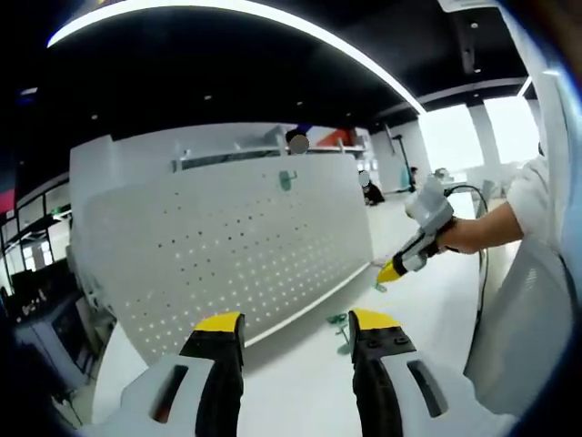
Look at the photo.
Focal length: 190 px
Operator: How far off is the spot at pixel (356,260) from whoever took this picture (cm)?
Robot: About 57.3 centimetres
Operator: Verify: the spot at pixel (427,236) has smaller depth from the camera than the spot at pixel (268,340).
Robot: Yes
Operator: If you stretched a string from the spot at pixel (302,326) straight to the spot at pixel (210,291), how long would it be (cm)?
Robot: About 21.4 centimetres
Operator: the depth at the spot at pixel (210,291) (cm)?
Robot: About 31.7 centimetres
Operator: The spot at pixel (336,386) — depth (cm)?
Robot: About 20.7 centimetres
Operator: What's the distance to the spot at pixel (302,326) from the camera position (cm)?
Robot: About 38.9 centimetres
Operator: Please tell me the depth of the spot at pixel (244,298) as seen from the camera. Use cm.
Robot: About 35.6 centimetres
